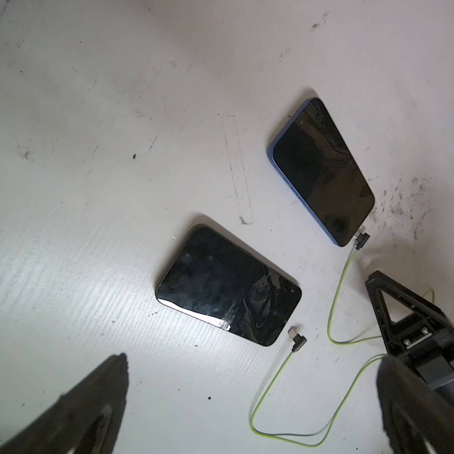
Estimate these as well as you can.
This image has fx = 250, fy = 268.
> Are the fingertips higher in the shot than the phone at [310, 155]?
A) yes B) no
B
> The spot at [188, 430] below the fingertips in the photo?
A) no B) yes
B
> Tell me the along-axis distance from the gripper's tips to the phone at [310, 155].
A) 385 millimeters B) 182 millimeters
B
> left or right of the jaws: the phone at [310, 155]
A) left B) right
B
